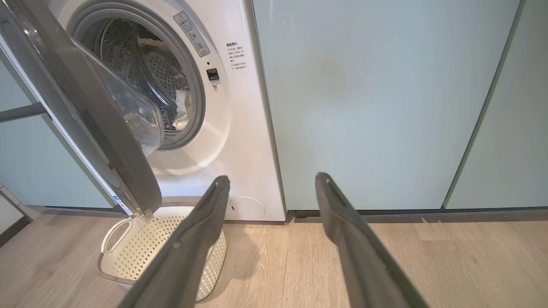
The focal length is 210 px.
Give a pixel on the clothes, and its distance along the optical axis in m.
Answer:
(183,111), 0.629 m

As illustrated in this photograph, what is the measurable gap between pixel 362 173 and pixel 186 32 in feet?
1.609

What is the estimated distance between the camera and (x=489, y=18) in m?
0.310

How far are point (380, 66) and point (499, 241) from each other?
61.4cm

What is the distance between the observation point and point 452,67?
14.15 inches

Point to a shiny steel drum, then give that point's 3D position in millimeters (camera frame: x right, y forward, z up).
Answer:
[165, 79], at (-346, 661, 243)

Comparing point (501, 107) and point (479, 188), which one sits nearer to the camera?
point (501, 107)

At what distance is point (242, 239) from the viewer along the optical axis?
66.5 cm

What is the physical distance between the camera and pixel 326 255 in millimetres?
584

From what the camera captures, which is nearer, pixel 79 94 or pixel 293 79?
pixel 79 94

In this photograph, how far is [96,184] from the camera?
0.697 meters

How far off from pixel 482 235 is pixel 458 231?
63 millimetres

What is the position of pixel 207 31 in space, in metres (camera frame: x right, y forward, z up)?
(-0.118, 0.370, 0.225)

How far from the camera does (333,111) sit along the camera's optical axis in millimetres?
430

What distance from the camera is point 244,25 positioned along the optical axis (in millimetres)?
356

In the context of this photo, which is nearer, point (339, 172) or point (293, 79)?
point (293, 79)

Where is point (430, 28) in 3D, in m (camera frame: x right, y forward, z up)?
(0.259, 0.330, 0.210)

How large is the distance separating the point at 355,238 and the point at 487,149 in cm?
58.2

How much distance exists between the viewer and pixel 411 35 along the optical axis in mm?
339

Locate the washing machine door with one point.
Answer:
(98,128)
